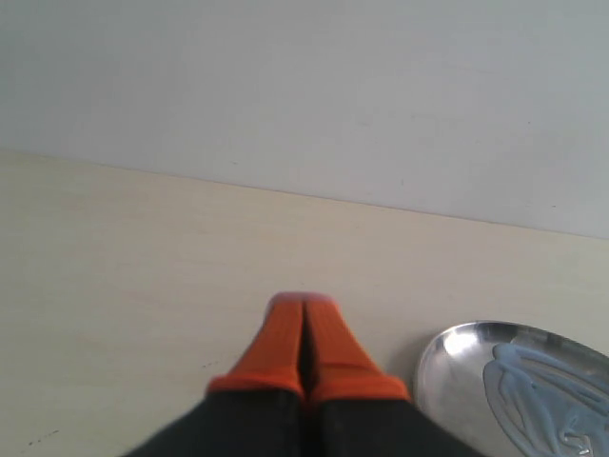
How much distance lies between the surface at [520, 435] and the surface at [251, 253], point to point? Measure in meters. About 0.308 m
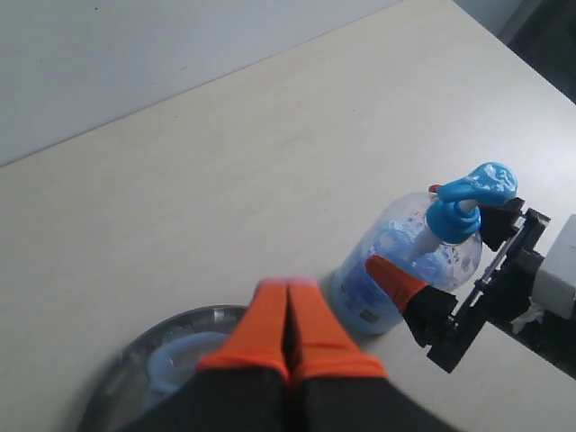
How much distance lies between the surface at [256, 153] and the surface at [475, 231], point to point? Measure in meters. About 0.316 m
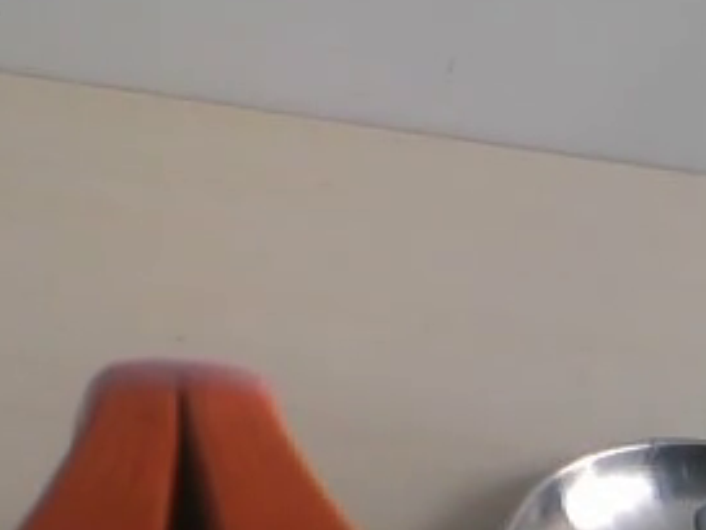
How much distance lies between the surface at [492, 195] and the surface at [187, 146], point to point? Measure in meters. About 0.163 m
